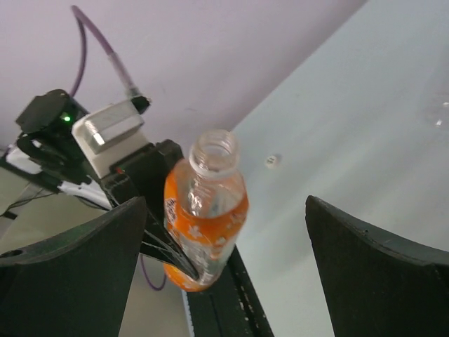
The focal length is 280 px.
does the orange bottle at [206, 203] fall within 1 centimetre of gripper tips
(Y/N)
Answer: N.
